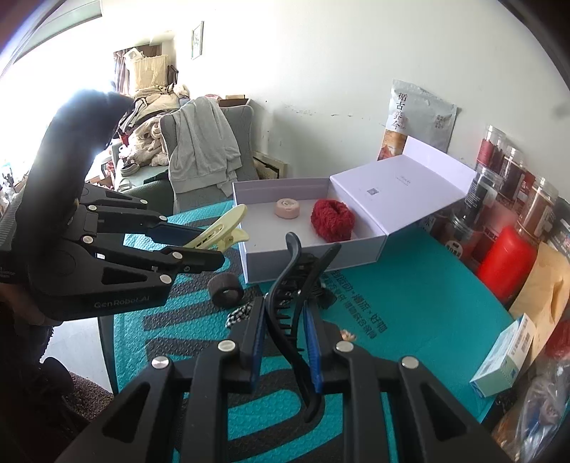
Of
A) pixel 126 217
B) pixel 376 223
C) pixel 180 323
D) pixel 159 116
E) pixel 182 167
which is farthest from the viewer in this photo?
pixel 159 116

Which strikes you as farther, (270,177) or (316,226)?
(270,177)

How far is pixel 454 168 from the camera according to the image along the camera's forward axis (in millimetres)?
330

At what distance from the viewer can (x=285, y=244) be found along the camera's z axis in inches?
14.53

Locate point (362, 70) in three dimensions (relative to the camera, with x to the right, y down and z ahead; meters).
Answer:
(0.240, -0.535, 0.480)

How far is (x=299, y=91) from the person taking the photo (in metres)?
0.716

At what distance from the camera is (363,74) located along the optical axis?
0.487m

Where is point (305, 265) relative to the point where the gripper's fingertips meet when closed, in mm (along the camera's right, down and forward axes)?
(12, -25, 3)

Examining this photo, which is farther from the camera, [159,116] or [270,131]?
[159,116]

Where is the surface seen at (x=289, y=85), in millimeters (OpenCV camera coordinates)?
(25, -660, 734)

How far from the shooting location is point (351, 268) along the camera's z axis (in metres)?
0.331

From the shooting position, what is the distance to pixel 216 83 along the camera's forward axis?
1164 millimetres

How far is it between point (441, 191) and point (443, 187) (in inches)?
0.58

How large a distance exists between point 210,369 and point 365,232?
0.351 metres

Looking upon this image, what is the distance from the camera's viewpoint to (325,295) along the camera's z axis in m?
0.261

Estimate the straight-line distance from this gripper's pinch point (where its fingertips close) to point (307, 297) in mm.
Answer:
17

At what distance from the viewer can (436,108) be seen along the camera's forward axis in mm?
365

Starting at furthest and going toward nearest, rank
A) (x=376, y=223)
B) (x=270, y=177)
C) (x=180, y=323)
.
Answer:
(x=270, y=177) → (x=376, y=223) → (x=180, y=323)

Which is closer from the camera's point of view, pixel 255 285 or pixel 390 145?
pixel 255 285

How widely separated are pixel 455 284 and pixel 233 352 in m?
0.393

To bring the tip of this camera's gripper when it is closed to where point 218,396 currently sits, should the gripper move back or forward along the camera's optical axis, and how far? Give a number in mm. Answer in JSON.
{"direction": "back", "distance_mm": 76}

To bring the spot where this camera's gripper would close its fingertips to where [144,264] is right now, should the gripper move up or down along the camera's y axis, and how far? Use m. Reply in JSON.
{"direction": "up", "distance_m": 0.025}

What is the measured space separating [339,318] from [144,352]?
9.64 inches

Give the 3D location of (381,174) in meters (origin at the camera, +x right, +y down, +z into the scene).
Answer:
(0.207, -0.151, 0.420)

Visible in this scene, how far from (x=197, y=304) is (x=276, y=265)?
0.117m

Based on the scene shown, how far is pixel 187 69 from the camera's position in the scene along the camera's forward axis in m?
1.489

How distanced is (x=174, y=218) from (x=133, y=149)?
1.782 metres
